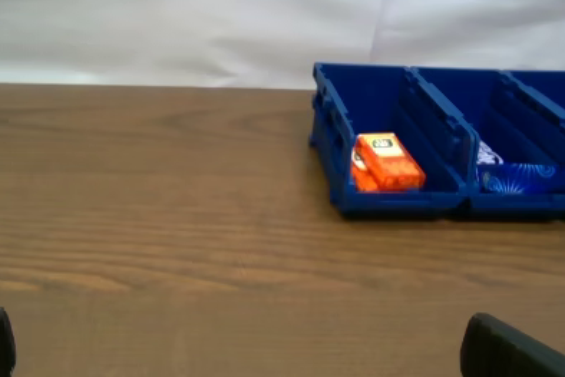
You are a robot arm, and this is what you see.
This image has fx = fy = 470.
The longest visible dimension of the orange candy is 6.1 centimetres.
Seen from the camera, the tray lies at a depth of 36.9 centimetres.
